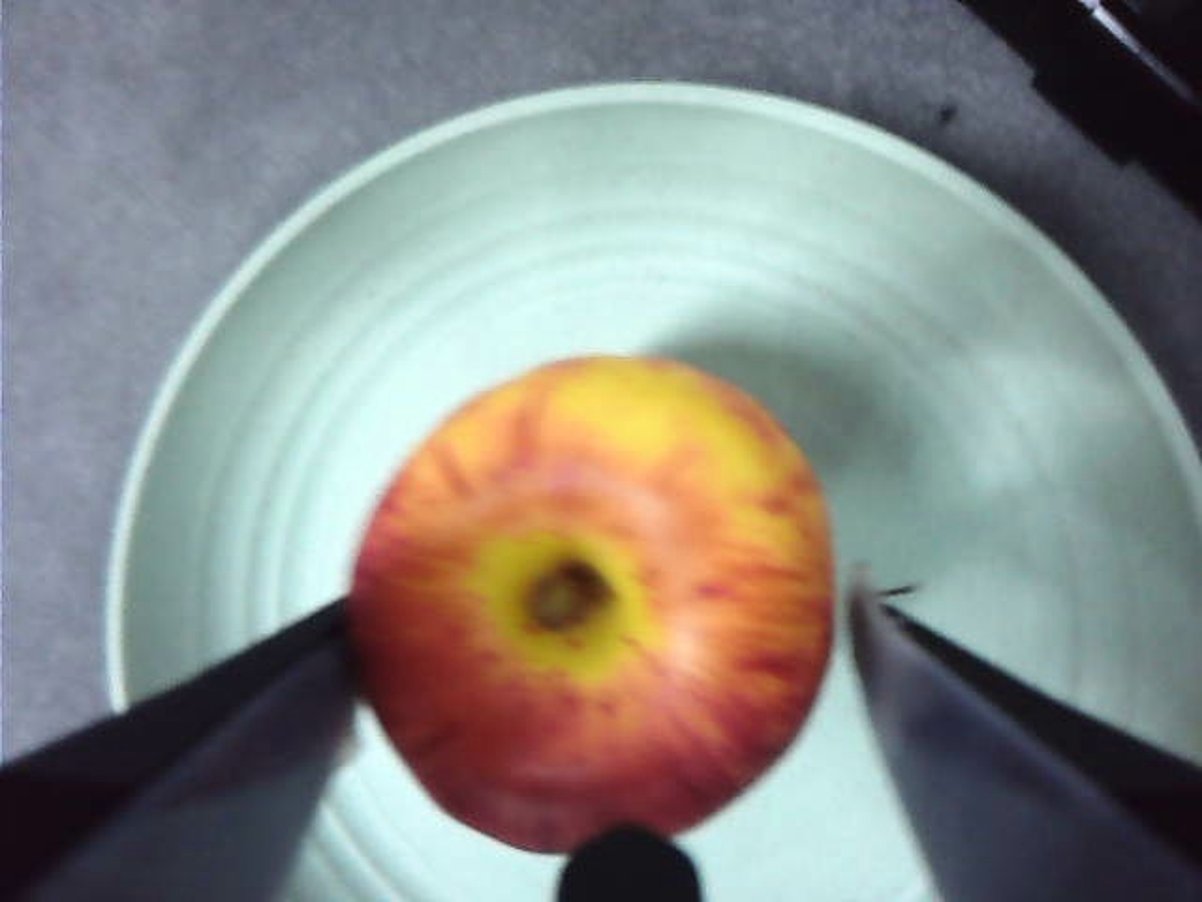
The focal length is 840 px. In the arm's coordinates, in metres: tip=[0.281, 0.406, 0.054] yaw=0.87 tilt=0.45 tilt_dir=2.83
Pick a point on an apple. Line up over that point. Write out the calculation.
Apple: at (590, 600)
Where the gripper would land: (615, 611)
Error right in the picture: about 0.000 m
Error up in the picture: about 0.004 m
Picture right, in the arm's axes = (cos(yaw), sin(yaw)) = (cos(0.87), sin(0.87)) = (0.645, 0.764)
Picture up, in the arm's axes = (-sin(yaw), cos(yaw)) = (-0.764, 0.645)
Move = error right * picture right + error up * picture up = 0.000 * (0.645, 0.764) + 0.004 * (-0.764, 0.645) = (-0.003, 0.003) m
New position = tip + move = (0.281, 0.406) + (-0.003, 0.003) = (0.278, 0.409) m
Length of the move = sqrt((-0.003)^2 + 0.003^2) = 0.004 m
Already lined up (within 0.02 m)? 0.004 < 0.02, so yes
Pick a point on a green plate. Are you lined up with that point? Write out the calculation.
Green plate: at (996, 440)
Where the gripper would land: (615, 611)
Error right in the picture: about 0.064 m
Error up in the picture: about 0.029 m
Picture right, in the arm's axes = (cos(yaw), sin(yaw)) = (cos(0.87), sin(0.87)) = (0.645, 0.764)
Picture up, in the arm's axes = (-sin(yaw), cos(yaw)) = (-0.764, 0.645)
Move = error right * picture right + error up * picture up = 0.064 * (0.645, 0.764) + 0.029 * (-0.764, 0.645) = (0.019, 0.068) m
New position = tip + move = (0.281, 0.406) + (0.019, 0.068) = (0.300, 0.474) m
Length of the move = sqrt(0.019^2 + 0.068^2) = 0.071 m
Lined up (within 0.02 m)? 0.071 >= 0.02, so no
